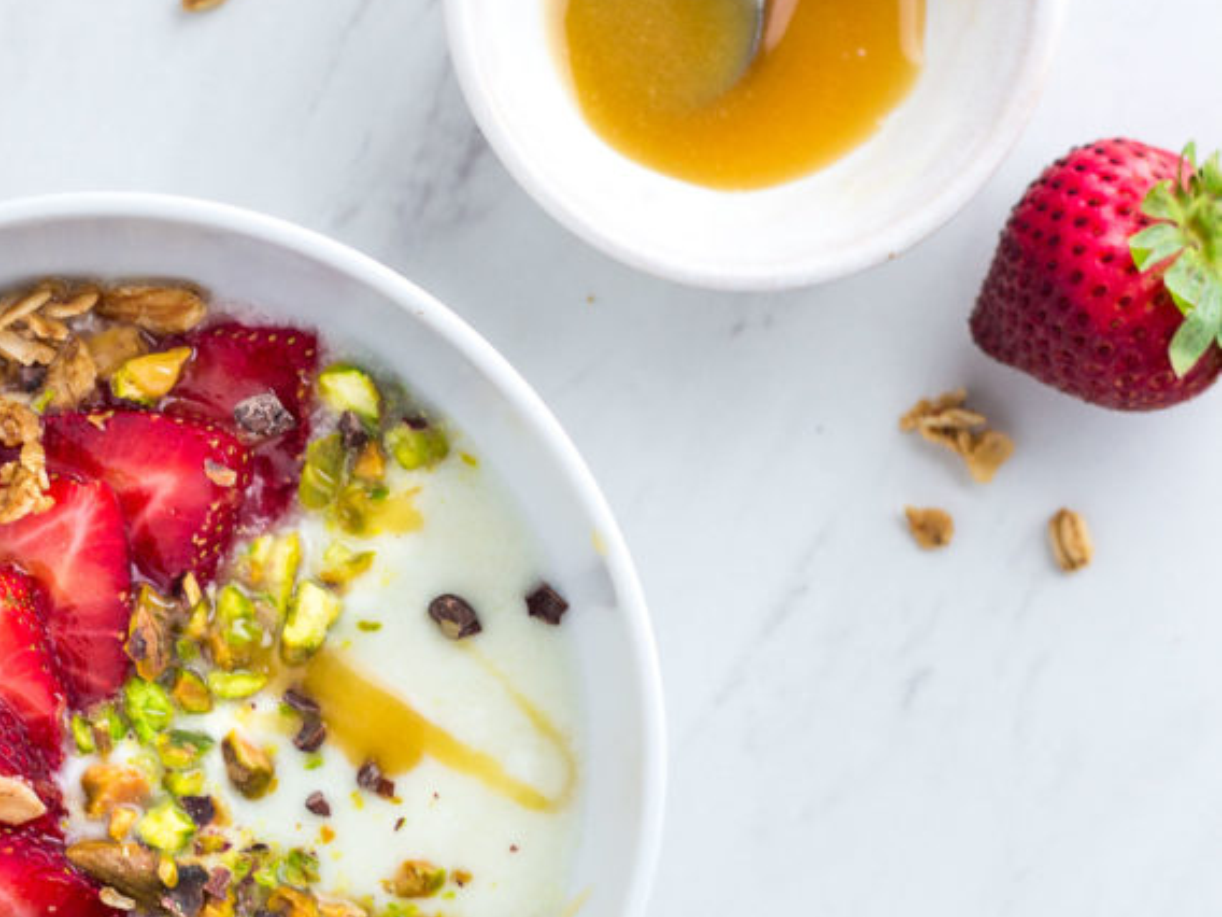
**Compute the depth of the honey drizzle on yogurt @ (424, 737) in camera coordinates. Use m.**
0.390 meters.

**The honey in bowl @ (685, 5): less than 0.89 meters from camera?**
Yes.

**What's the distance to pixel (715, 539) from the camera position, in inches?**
16.5 inches.

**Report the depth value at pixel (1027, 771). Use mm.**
426 millimeters.

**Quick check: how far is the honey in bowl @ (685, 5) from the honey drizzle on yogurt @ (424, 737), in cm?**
11.8 centimeters.

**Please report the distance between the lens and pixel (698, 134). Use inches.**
16.2 inches.

